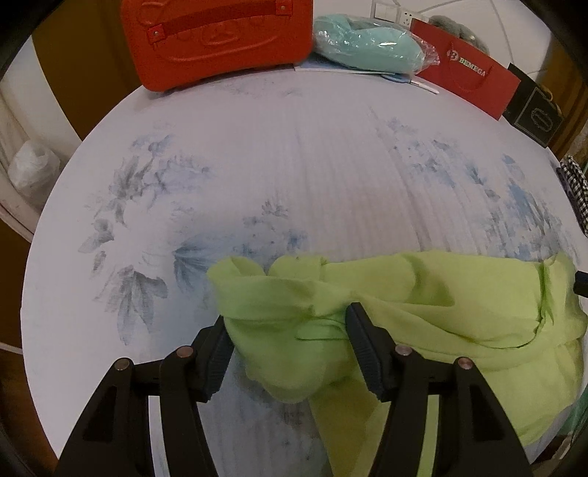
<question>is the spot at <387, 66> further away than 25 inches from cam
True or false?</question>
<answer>false</answer>
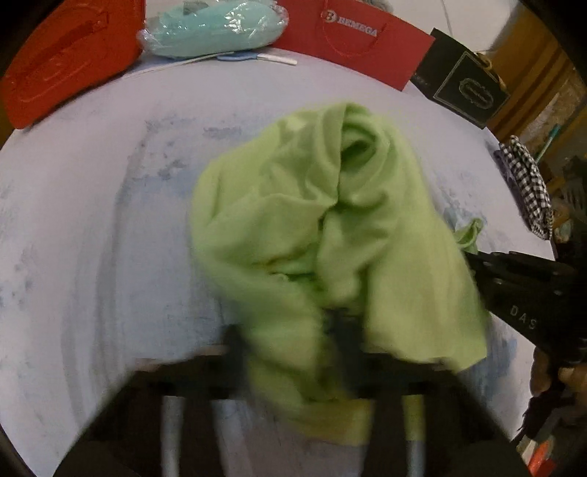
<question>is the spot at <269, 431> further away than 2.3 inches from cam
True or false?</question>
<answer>true</answer>
